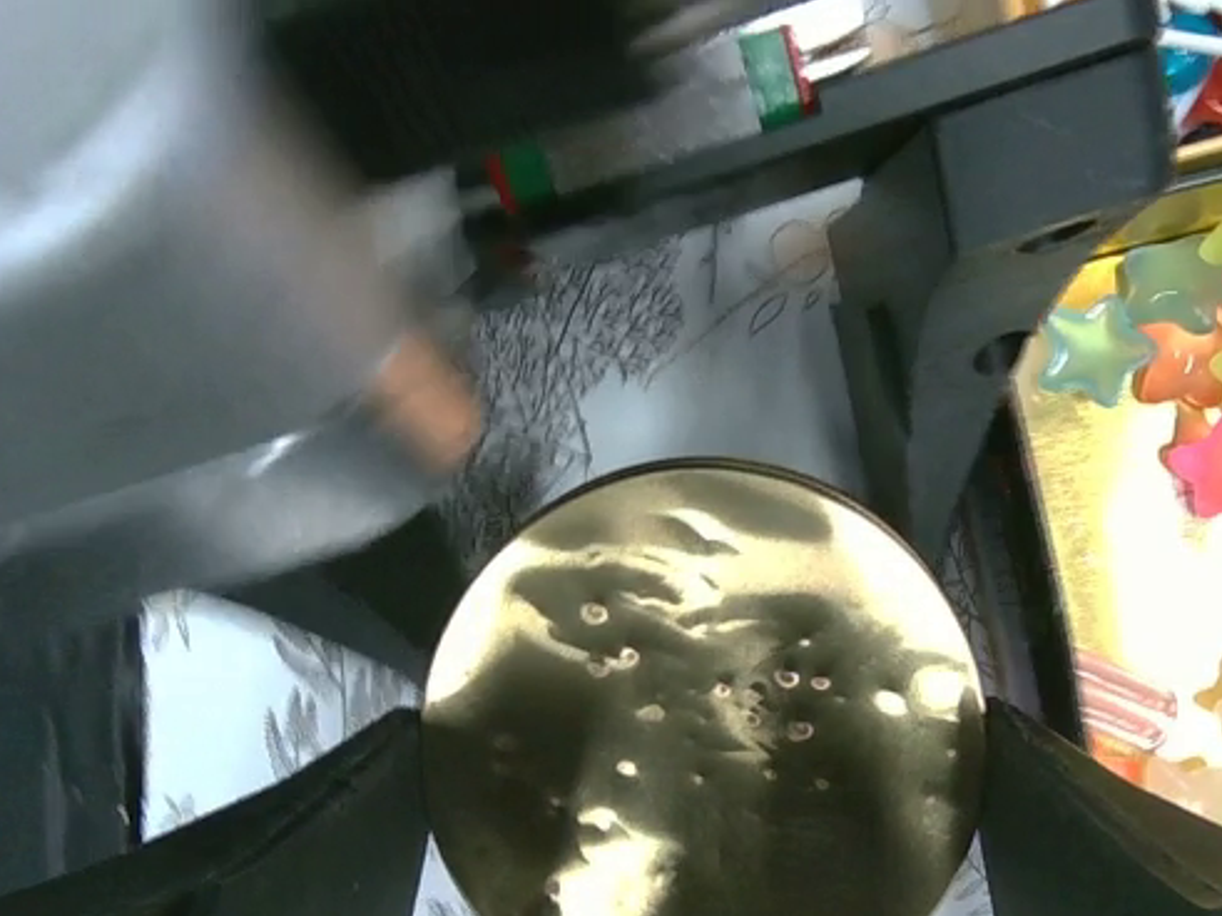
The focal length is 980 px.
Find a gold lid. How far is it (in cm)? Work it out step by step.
Position in the image: (705, 710)
Endpoints: (426, 743), (981, 743)
Size in pixels = 981 − 426 = 555 px
True size ≈ 7.8 cm
Depth = focal length × true size ÷ size in pixels = 980 × 7.8 ÷ 555 = 13.8 cm
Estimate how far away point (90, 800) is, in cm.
22.3
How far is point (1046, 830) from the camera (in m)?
0.116
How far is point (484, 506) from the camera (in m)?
0.206
